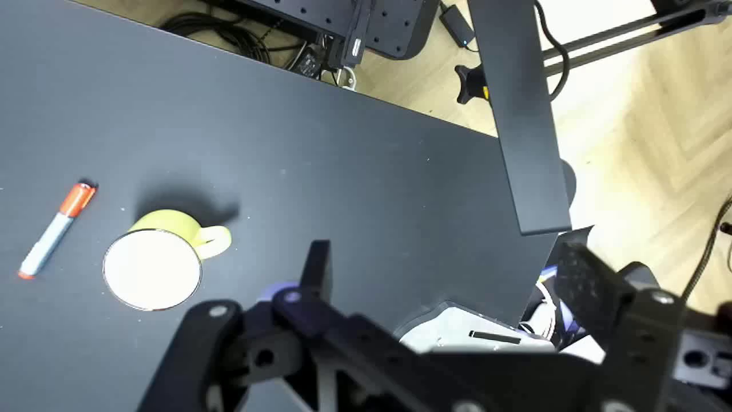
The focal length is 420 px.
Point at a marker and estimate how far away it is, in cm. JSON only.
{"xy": [55, 232], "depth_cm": 48.0}
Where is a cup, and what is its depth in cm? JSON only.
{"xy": [154, 269], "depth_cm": 44.4}
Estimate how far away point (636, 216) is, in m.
1.701
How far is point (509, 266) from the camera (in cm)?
66.3
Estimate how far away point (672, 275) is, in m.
1.854
